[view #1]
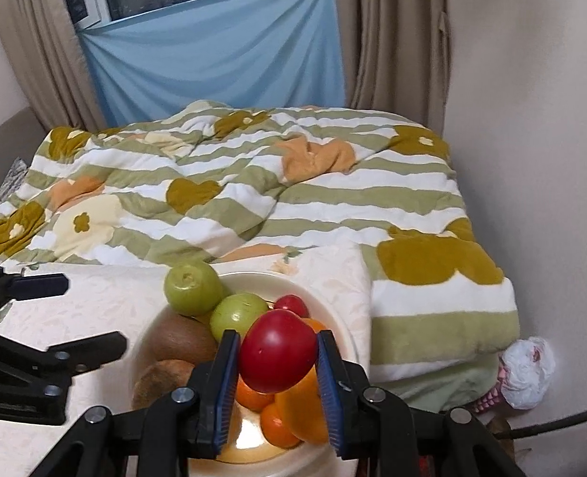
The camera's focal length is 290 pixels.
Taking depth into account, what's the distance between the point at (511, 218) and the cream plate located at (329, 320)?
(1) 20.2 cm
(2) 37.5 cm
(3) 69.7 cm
(3)
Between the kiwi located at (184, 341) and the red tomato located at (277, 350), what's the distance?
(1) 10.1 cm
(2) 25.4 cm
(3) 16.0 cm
(3)
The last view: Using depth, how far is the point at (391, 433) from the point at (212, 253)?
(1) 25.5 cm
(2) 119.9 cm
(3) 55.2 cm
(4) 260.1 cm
(3)
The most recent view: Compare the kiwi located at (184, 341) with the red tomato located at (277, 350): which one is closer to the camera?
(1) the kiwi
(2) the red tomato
(2)
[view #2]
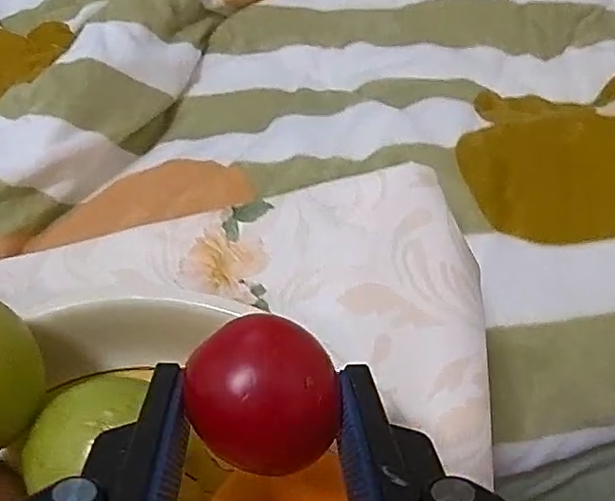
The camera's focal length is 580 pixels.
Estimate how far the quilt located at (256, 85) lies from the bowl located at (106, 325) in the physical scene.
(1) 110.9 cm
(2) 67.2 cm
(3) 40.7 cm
(3)
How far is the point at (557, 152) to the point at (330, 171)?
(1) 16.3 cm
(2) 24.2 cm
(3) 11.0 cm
(1)
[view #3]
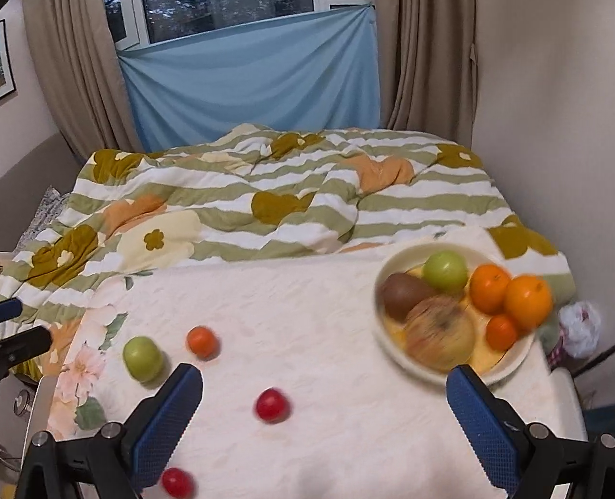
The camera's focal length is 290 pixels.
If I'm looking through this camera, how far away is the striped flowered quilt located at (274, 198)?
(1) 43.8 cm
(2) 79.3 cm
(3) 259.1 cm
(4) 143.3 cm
(2)
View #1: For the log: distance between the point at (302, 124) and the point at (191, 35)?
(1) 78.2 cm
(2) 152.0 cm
(1)
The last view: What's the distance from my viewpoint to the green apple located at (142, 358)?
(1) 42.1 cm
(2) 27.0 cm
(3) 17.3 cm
(2)
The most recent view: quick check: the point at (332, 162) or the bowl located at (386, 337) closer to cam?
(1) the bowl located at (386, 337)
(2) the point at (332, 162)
(1)
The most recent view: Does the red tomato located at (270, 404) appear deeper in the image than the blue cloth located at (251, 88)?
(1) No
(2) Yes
(1)
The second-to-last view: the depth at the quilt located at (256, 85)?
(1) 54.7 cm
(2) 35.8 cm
(1)
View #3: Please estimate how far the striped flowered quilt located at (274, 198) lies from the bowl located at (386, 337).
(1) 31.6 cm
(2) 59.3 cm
(2)
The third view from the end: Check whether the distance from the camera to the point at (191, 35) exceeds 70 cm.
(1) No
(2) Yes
(2)
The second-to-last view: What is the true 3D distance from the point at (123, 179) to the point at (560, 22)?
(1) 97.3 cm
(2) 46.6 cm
(2)
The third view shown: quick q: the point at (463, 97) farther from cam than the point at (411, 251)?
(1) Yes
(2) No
(1)
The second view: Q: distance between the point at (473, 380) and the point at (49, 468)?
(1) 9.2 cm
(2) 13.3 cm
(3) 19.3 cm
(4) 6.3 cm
(2)
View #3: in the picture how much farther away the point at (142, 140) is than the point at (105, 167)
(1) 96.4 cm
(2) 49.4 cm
(2)
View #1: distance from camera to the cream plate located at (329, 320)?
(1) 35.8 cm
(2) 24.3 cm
(2)
